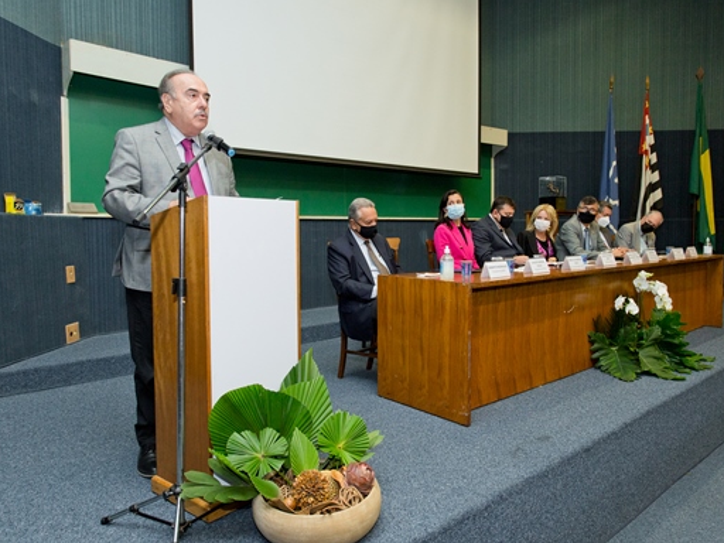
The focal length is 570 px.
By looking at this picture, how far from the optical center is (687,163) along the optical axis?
21.1 feet

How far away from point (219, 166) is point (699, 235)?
574 cm

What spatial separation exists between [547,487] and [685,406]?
4.20ft

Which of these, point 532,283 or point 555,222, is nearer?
point 532,283

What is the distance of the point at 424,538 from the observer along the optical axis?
1.44 meters

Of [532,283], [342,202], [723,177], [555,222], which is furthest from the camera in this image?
[723,177]

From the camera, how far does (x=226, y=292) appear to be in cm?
152

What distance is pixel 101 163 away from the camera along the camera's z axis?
394 cm

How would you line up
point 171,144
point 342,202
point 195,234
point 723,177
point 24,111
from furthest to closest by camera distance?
1. point 723,177
2. point 342,202
3. point 24,111
4. point 171,144
5. point 195,234

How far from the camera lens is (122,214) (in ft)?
5.64

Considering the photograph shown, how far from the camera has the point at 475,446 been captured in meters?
2.09

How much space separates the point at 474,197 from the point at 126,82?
411 cm

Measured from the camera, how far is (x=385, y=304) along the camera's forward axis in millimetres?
2766

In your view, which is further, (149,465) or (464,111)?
(464,111)

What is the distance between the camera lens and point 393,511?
1.58 meters

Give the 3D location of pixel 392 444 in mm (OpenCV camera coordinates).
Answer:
(116, 653, 2138)

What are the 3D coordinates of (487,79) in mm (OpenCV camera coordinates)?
(1535, -2346, 6855)

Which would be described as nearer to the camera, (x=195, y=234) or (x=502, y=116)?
(x=195, y=234)

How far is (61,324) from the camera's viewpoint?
3.51m

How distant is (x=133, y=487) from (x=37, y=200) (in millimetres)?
2389

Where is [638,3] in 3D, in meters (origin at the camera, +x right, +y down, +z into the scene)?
(3.26, -3.15, 6.53)

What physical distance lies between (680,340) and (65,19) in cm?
431

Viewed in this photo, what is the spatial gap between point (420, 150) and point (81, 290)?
130 inches
